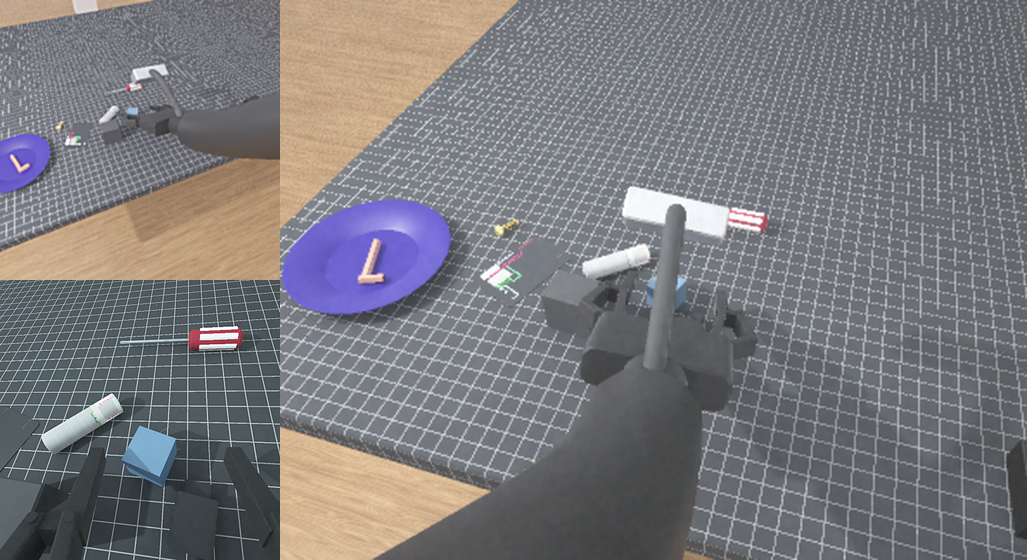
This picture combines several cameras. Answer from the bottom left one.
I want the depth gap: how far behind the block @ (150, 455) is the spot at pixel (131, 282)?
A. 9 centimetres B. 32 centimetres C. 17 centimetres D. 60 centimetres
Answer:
C.
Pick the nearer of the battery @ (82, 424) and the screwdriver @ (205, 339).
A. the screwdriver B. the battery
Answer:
B.
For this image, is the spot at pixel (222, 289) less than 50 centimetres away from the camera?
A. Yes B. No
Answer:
A.
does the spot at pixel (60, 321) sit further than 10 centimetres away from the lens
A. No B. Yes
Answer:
B.
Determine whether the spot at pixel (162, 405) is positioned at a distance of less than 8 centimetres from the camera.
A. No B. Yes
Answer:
A.
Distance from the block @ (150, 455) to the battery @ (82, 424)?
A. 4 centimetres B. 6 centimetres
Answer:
B.
